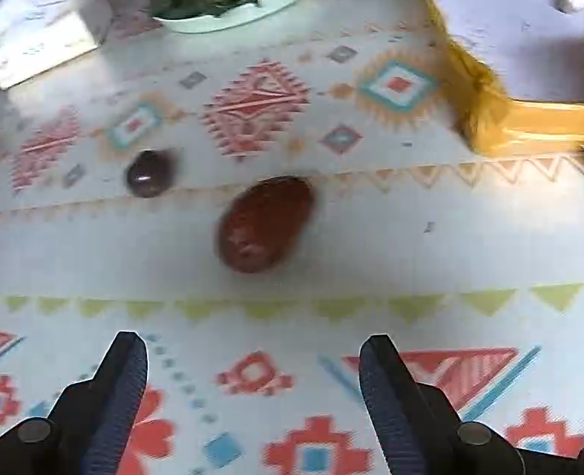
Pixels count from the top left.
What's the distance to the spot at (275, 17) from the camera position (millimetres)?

353 millimetres

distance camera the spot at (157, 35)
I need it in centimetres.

39.6 centimetres

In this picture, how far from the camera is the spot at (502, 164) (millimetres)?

204 millimetres

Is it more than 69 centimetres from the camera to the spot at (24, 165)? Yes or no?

no

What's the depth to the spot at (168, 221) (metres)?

0.237 metres

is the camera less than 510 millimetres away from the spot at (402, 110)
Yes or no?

yes

